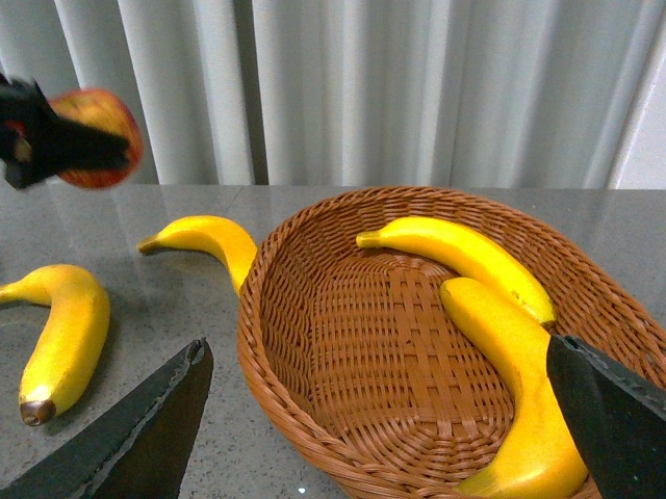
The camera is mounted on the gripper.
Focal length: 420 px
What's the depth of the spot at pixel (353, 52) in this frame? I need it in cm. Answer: Approximately 54.3 centimeters.
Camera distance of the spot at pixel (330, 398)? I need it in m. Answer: 0.271 meters.
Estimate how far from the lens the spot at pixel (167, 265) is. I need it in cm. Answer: 43.5 centimeters from the camera.
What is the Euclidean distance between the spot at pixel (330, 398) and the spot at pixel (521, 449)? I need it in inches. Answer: Somewhere around 4.7 inches.
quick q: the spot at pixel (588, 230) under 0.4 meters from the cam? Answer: nope
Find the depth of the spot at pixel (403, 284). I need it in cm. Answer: That's 38.4 centimeters.
